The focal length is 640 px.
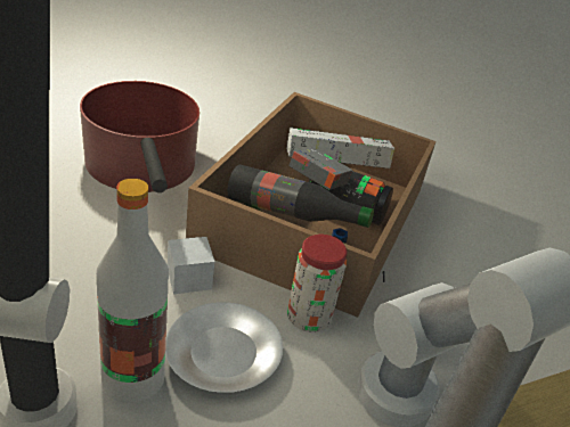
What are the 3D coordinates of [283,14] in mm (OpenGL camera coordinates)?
(-4, 604, -1940)

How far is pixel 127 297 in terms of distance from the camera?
0.697 meters

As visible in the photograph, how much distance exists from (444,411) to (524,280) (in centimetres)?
16.1

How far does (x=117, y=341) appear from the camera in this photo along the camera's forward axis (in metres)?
0.741

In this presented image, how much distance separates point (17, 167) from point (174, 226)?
506mm

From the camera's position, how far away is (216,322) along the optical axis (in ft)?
3.015

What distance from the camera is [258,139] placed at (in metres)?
1.153

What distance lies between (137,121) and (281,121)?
280 mm

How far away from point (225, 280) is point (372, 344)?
24.7 cm

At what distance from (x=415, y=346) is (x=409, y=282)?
1.086 feet

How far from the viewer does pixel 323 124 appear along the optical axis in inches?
50.29

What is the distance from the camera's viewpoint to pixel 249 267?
3.313ft

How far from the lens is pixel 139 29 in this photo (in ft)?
5.546

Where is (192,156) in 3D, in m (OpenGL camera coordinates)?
(-0.167, 0.103, -1.179)

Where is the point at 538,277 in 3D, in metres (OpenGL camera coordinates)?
(0.240, -0.061, -0.583)

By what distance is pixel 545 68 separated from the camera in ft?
6.342

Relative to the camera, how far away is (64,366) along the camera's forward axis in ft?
2.757
